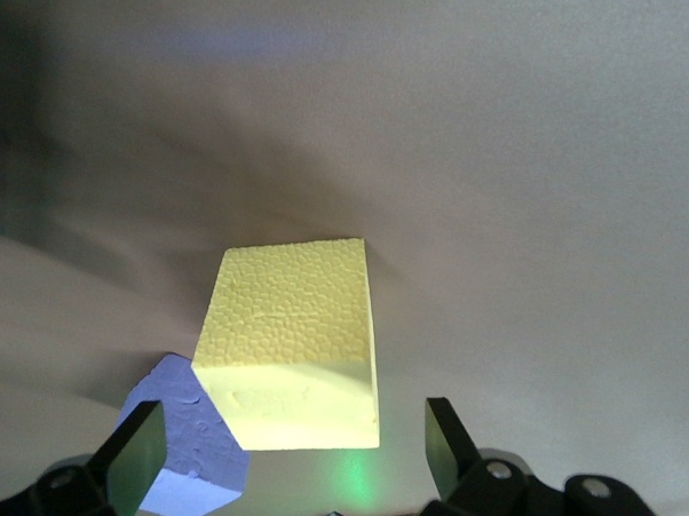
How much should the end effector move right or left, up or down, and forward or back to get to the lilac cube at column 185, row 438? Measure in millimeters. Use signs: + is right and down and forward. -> -57, +41, +47
